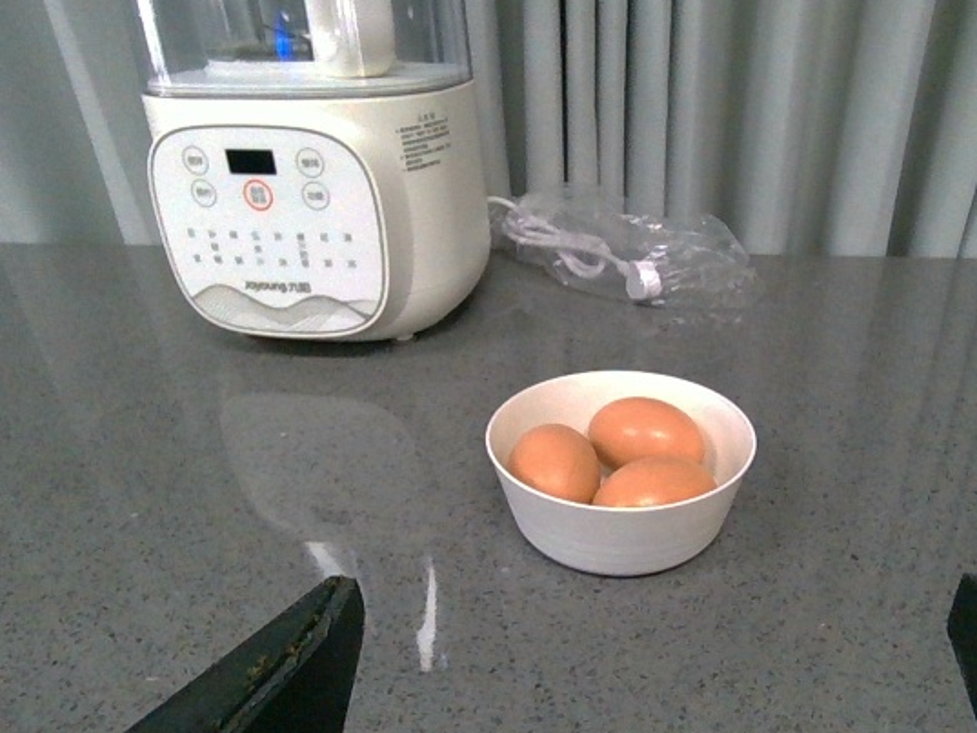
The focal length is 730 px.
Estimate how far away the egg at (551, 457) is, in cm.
33.7
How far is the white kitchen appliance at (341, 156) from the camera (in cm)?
46.4
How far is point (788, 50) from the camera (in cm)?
62.1
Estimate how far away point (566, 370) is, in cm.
48.5
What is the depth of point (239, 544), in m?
0.329
